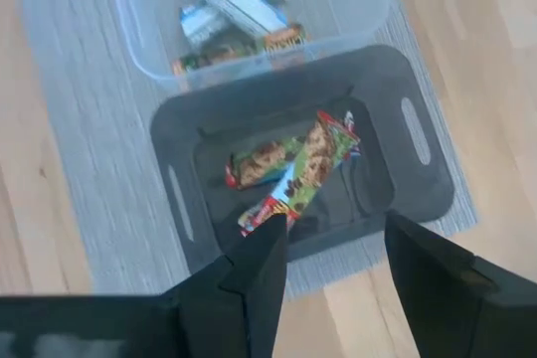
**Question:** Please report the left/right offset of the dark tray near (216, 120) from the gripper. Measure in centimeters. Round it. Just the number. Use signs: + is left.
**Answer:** 8

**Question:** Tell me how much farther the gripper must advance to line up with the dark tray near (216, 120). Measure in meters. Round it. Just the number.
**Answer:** 0.19

